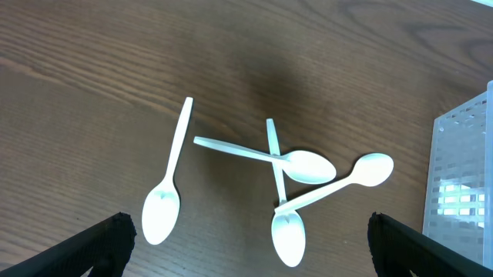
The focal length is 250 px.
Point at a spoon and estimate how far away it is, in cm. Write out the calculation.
Location: (162, 204)
Opposite edges: (152, 244), (189, 97)
Apparent span = √((189 − 152)² + (244 − 97)²) = 152 px
True span ≈ 17.1 cm
Distance = focal length × true span ÷ apparent span = 250 × 17.1 ÷ 152 = 28.1 cm
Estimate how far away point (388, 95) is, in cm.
34.5
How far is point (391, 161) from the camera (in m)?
0.314
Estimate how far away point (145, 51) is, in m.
0.323
